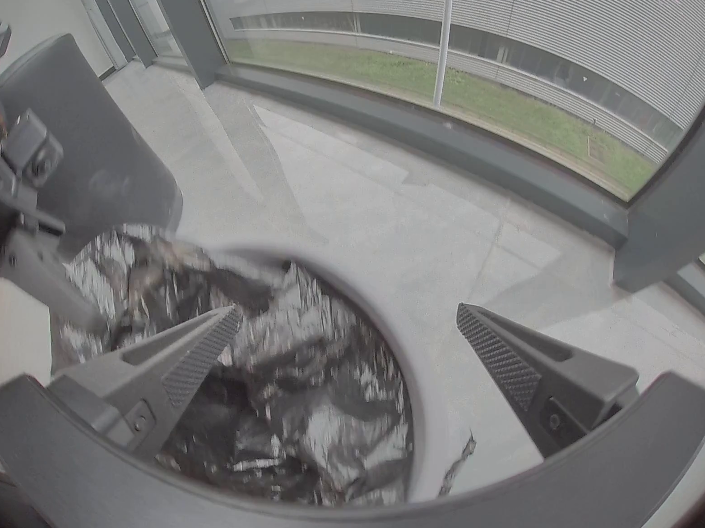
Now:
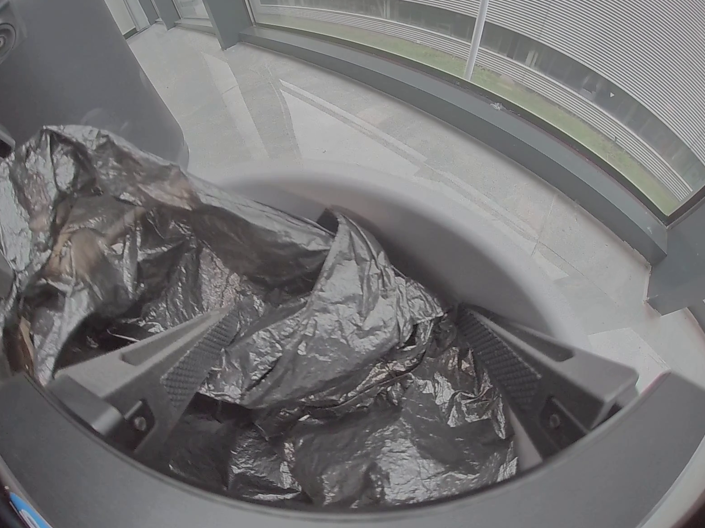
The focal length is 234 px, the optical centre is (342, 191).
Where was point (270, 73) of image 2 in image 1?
[248, 112]
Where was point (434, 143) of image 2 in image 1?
[396, 165]
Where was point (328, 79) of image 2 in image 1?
[300, 114]
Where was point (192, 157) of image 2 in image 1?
[186, 200]
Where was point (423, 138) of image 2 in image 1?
[386, 162]
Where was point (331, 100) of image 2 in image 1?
[305, 135]
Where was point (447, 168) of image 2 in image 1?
[408, 187]
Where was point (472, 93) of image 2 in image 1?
[427, 115]
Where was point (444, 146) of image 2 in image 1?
[405, 167]
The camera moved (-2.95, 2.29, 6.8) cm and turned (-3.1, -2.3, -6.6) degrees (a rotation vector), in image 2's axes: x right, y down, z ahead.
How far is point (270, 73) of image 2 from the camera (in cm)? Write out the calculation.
Same point in image 1: (248, 112)
Lens distortion: too large to triangulate
Depth by eye ~ 62.8 cm
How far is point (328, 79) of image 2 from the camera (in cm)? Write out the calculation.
Same point in image 1: (300, 114)
Lens distortion: too large to triangulate
Depth by eye ~ 56.8 cm
